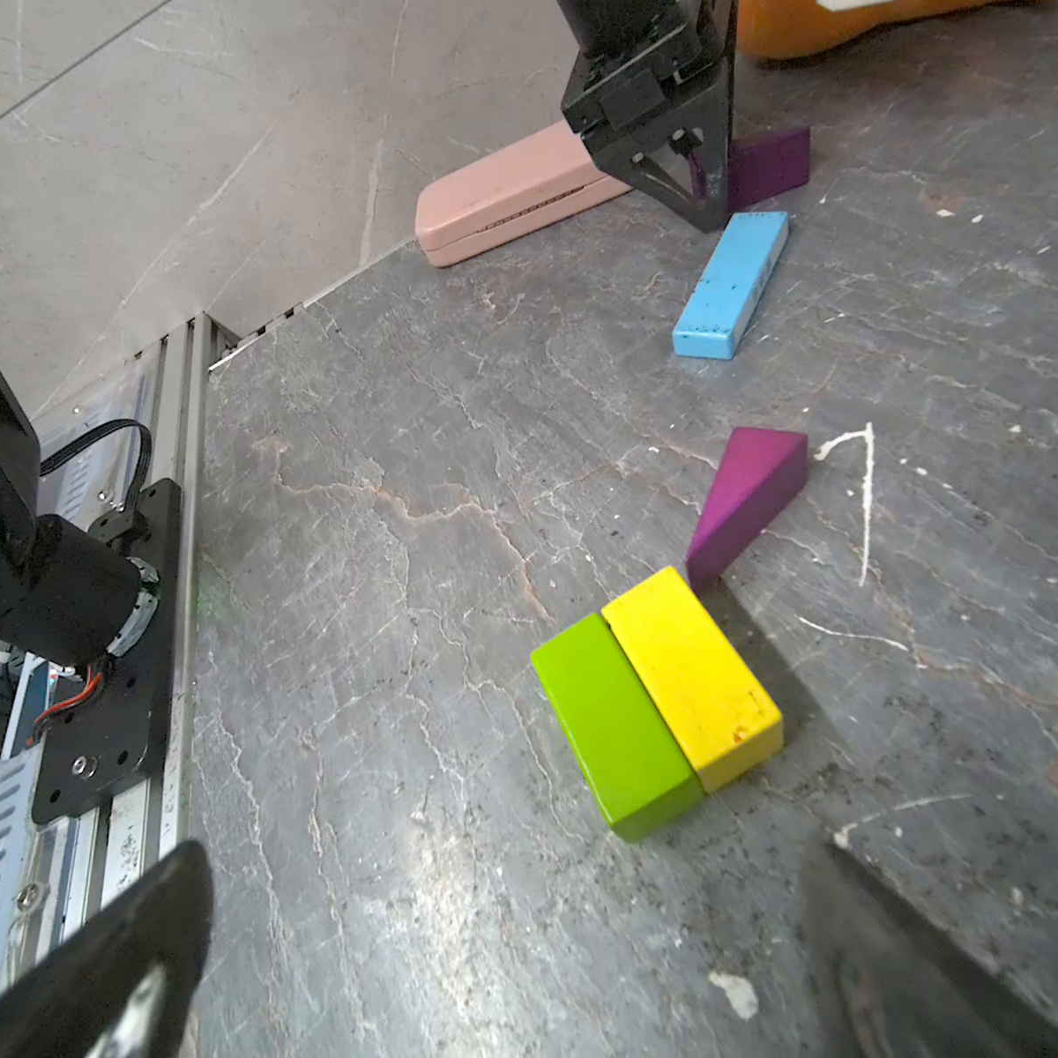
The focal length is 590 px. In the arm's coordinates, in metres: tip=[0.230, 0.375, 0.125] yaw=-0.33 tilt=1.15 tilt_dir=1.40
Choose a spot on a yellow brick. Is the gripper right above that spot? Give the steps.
Yellow brick: pixel (696, 674)
Spot straight below the gripper: (644, 939)
Gap right in the image: about 0.030 m
Gap up in the image: about 0.061 m
Image right, in the arm's axes = (cos(yaw), sin(yaw)) = (cos(-0.33), sin(-0.33)) = (0.946, -0.324)
Image up, in the arm's axes = (-sin(yaw), cos(yaw)) = (0.324, 0.946)
Move = gap right * image right + gap up * image up = 0.030 * (0.946, -0.324) + 0.061 * (0.324, 0.946) = (0.048, 0.048) m
New position = tip + move = (0.230, 0.375) + (0.048, 0.048) = (0.278, 0.423) m
Length of the move = sqrt(0.048^2 + 0.048^2) = 0.068 m
Lined up (within 0.02 m)? 0.068 >= 0.02, so no
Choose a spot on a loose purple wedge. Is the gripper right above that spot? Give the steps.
Loose purple wedge: pixel (745, 501)
Spot straight below the gripper: (644, 939)
Gap right in the image: about 0.057 m
Gap up in the image: about 0.119 m
Image right, in the arm's axes = (cos(yaw), sin(yaw)) = (cos(-0.33), sin(-0.33)) = (0.946, -0.324)
Image up, in the arm's axes = (-sin(yaw), cos(yaw)) = (0.324, 0.946)
Move = gap right * image right + gap up * image up = 0.057 * (0.946, -0.324) + 0.119 * (0.324, 0.946) = (0.092, 0.094) m
New position = tip + move = (0.230, 0.375) + (0.092, 0.094) = (0.322, 0.469) m
Length of the move = sqrt(0.092^2 + 0.094^2) = 0.132 m
Lined up (within 0.02 m)? 0.132 >= 0.02, so no
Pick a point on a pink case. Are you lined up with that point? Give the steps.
Pink case: pixel (506, 201)
Spot straight below the gripper: (644, 939)
Gap right in the image: about -0.039 m
Gap up in the image: about 0.384 m
Image right, in the arm's axes = (cos(yaw), sin(yaw)) = (cos(-0.33), sin(-0.33)) = (0.946, -0.324)
Image up, in the arm's axes = (-sin(yaw), cos(yaw)) = (0.324, 0.946)
Move = gap right * image right + gap up * image up = -0.039 * (0.946, -0.324) + 0.384 * (0.324, 0.946) = (0.088, 0.376) m
New position = tip + move = (0.230, 0.375) + (0.088, 0.376) = (0.318, 0.751) m
Length of the move = sqrt(0.088^2 + 0.376^2) = 0.386 m
Lined up (within 0.02 m)? 0.386 >= 0.02, so no
